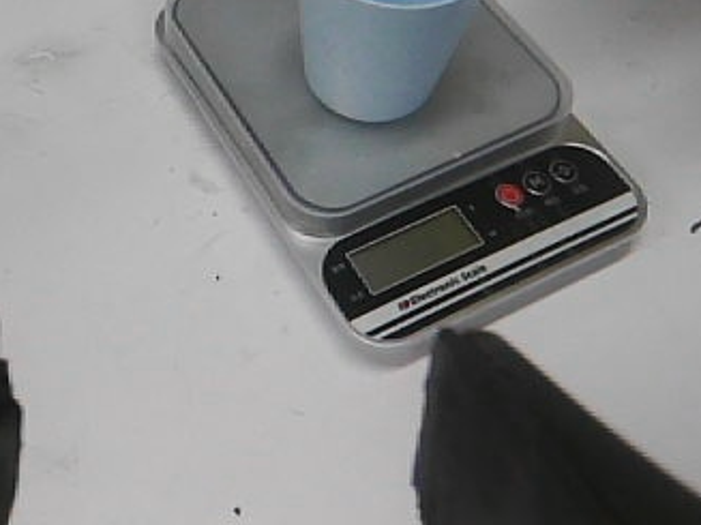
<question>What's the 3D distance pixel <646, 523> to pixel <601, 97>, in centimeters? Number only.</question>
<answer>45.2</answer>
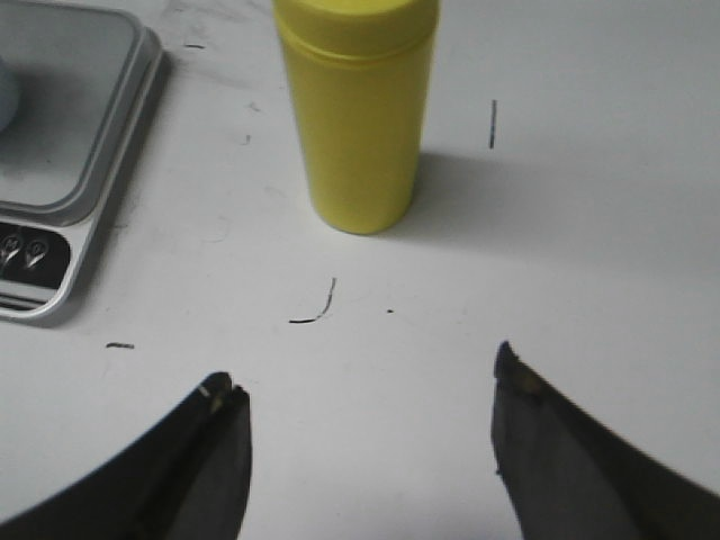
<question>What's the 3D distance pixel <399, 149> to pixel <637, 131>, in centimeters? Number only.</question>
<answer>19.2</answer>
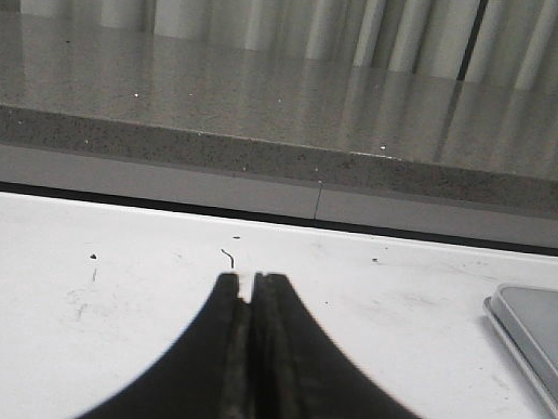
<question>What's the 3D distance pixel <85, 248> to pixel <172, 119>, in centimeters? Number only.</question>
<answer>17.2</answer>
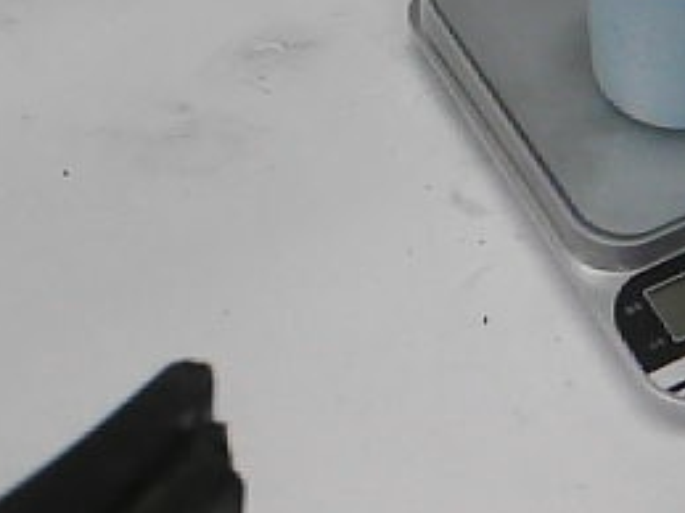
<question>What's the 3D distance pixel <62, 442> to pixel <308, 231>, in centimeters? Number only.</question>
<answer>10.6</answer>
